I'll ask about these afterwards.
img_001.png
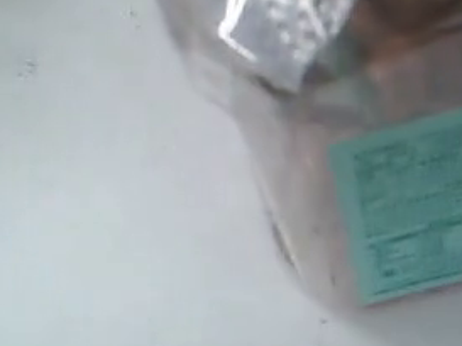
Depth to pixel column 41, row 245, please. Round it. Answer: 10 in
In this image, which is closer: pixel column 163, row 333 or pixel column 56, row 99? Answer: pixel column 163, row 333
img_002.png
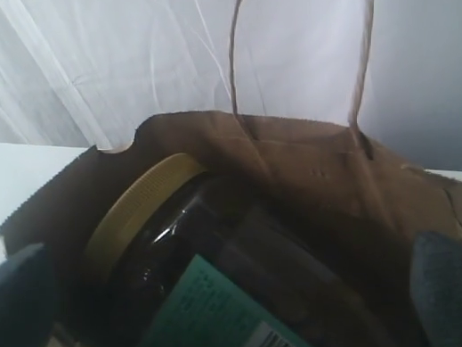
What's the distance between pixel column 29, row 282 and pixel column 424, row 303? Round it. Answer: 4 in
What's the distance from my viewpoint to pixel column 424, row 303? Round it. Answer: 4 in
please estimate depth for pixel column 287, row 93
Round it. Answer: 25 in
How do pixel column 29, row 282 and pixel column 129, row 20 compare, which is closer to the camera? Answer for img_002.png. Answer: pixel column 29, row 282
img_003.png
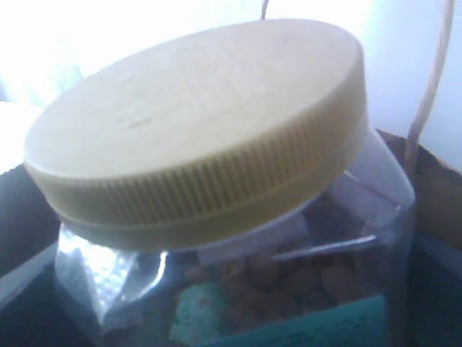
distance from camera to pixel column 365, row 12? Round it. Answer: 17 in
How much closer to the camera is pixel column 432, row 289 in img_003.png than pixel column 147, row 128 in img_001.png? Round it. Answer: 7 in
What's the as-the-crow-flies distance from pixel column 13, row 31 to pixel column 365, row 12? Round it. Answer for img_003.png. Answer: 31 in
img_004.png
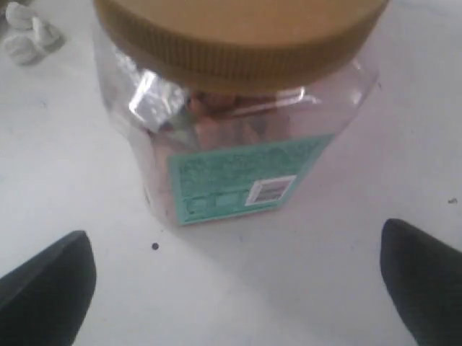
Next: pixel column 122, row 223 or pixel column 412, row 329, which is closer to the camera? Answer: pixel column 412, row 329
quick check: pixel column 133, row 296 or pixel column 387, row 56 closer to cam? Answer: pixel column 133, row 296
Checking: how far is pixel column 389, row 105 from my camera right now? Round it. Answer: 11 in
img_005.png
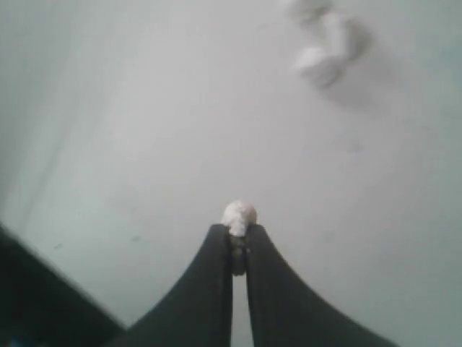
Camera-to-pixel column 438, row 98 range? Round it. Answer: 7 in
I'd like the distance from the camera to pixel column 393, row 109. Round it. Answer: 7 in
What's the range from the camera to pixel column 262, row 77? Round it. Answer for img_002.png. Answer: 25 in
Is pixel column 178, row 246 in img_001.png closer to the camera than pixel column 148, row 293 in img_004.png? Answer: no
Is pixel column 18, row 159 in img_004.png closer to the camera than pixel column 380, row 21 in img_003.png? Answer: yes
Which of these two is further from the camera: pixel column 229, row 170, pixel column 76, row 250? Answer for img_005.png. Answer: pixel column 76, row 250
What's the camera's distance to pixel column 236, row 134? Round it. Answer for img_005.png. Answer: 8 in
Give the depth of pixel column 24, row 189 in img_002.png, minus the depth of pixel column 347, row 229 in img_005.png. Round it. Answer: 19 in
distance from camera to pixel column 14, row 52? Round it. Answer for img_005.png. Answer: 10 in
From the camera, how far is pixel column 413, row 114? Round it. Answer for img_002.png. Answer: 21 in
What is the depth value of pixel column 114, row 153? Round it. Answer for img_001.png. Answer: 10 in
